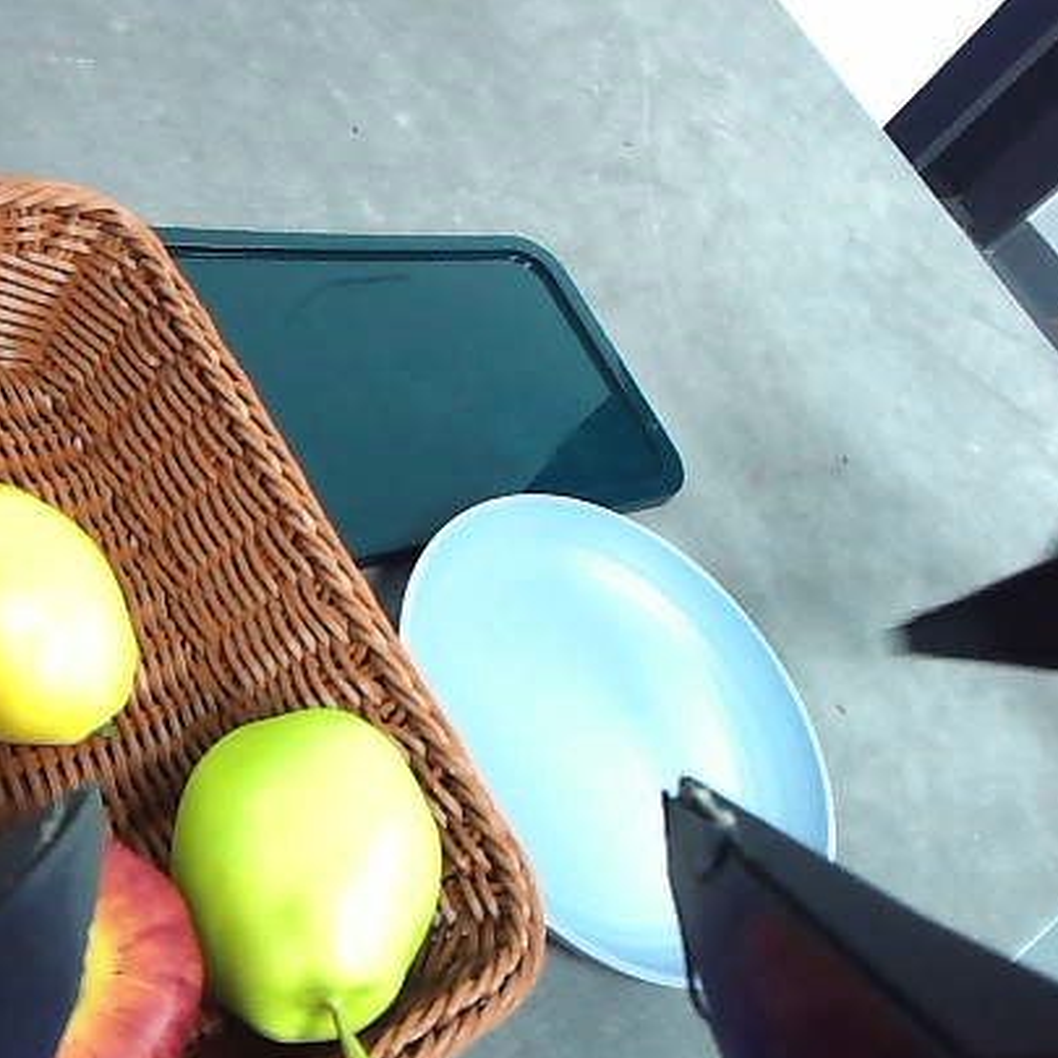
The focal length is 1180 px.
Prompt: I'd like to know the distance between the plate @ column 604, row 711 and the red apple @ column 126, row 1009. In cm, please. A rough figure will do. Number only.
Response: 27

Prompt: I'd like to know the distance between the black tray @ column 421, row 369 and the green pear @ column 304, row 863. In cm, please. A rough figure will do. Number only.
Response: 30

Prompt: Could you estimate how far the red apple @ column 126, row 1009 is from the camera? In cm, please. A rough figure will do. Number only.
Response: 26

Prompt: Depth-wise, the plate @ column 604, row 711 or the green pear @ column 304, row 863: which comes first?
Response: green pear

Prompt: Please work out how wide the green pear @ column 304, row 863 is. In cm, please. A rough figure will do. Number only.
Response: 7

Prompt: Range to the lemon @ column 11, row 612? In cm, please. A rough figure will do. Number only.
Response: 30

